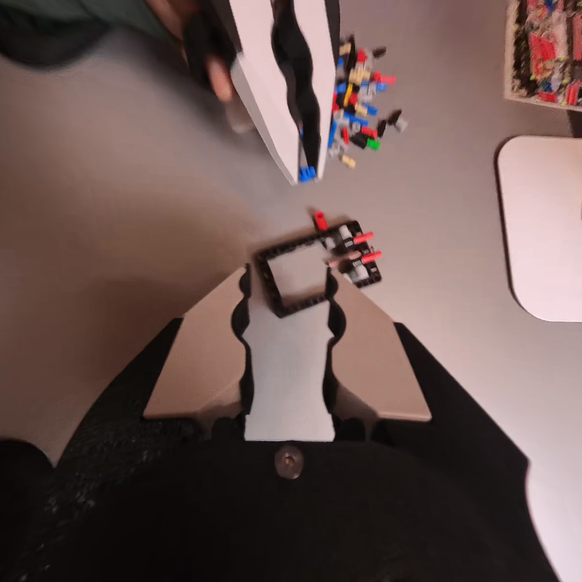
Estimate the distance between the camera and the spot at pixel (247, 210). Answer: ~0.205 m
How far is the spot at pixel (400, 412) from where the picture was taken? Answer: ~0.063 m
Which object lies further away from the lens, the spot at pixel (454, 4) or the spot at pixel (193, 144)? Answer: the spot at pixel (454, 4)
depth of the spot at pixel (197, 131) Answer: ~0.214 m
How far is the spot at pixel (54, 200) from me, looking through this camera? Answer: ~0.198 m
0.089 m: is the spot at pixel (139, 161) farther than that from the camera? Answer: yes
